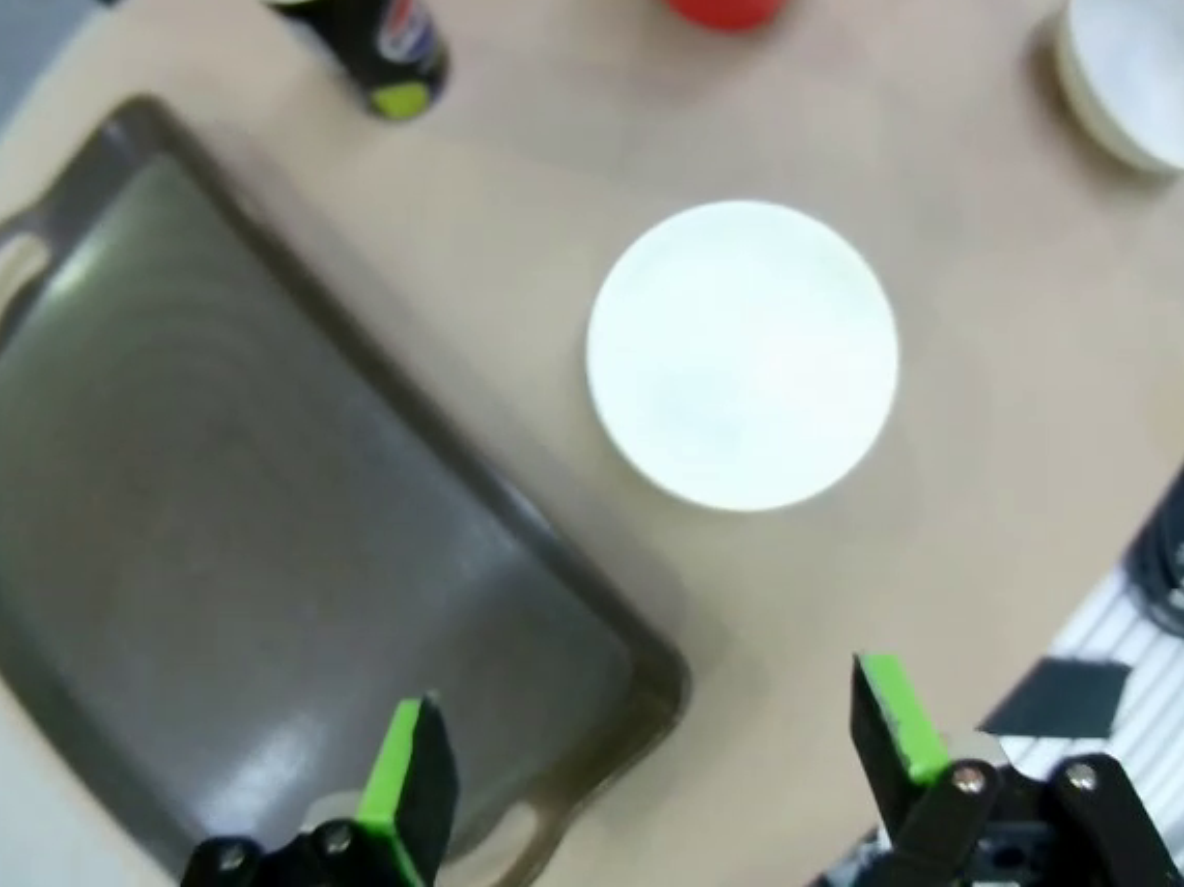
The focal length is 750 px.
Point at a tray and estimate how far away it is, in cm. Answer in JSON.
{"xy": [231, 544], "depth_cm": 28.8}
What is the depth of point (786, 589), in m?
0.321
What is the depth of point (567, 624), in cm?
30.7
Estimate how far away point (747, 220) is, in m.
0.303
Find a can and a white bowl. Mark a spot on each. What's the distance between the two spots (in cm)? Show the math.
Can: at (363, 21), depth: about 23.4 cm
White bowl: at (743, 332), depth: about 30.5 cm
Offset in the image plane: about 17.8 cm
Depth offset = 30.5 - 23.4 = 7.1 cm
Distance = sqrt(offset in the image plane^2 + depth offset^2) = sqrt(17.8^2 + 7.1^2) = 19.2 cm
